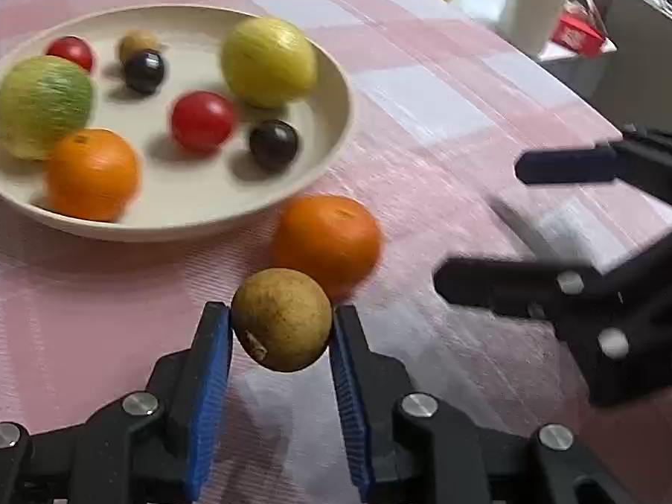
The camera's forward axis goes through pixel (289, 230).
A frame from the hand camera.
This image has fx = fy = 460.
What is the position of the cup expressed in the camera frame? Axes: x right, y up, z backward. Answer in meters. [0.378, 0.280, -0.560]
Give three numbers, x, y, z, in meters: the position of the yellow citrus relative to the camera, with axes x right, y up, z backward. [-0.006, 0.066, -0.216]
